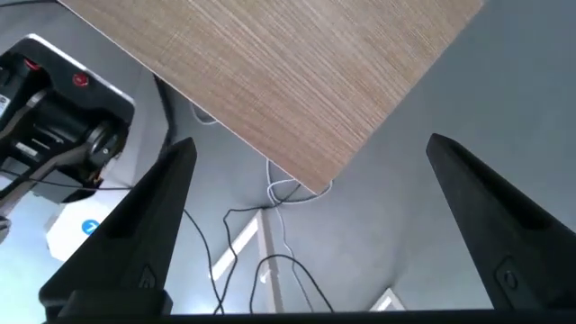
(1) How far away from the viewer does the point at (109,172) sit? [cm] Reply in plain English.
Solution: Seen from the camera, the point at (109,172) lies at a depth of 77.6 cm.
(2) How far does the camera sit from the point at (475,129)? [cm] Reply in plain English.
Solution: In camera coordinates, the point at (475,129) has a depth of 112.7 cm.
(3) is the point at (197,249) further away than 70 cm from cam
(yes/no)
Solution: Yes
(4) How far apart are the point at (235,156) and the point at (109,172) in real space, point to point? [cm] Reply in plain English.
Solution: A straight line from the point at (235,156) to the point at (109,172) would be 39.6 cm long.
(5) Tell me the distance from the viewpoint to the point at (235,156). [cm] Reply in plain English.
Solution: Seen from the camera, the point at (235,156) lies at a depth of 104.1 cm.
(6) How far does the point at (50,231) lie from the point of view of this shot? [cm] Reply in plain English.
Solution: The camera is separated from the point at (50,231) by 78.8 cm.
